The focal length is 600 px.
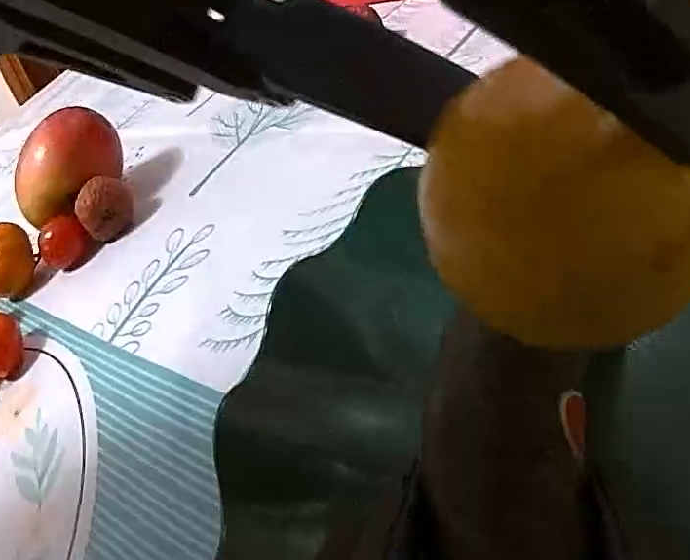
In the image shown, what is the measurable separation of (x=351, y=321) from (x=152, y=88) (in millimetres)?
85

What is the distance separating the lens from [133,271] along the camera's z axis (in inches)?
10.59

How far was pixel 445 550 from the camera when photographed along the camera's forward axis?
9.8 cm

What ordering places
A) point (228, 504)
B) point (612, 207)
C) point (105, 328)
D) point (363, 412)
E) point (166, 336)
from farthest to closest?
point (105, 328)
point (166, 336)
point (363, 412)
point (228, 504)
point (612, 207)

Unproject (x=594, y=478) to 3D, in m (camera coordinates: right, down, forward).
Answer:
(0.044, 0.037, 0.097)

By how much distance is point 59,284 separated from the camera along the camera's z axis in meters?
0.29

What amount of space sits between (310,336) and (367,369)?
19 mm

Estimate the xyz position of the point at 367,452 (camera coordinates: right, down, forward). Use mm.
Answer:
(5, 42, 144)

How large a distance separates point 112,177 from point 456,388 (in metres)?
0.26

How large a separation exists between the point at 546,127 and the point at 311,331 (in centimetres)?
10.2

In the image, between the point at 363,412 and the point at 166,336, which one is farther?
the point at 166,336

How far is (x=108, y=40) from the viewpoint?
0.09 meters

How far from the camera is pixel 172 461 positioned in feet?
0.59

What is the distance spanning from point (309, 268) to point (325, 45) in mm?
87

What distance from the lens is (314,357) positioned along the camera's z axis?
0.533 feet

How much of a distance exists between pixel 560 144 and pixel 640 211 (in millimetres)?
15

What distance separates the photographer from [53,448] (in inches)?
8.13

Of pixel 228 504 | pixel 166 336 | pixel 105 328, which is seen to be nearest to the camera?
pixel 228 504

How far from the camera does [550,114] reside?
78 mm

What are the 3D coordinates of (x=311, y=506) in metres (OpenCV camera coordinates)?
(-0.010, 0.053, 0.133)

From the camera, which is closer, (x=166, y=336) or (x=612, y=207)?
(x=612, y=207)

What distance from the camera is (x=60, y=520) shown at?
18.1cm

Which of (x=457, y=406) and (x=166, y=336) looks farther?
(x=166, y=336)
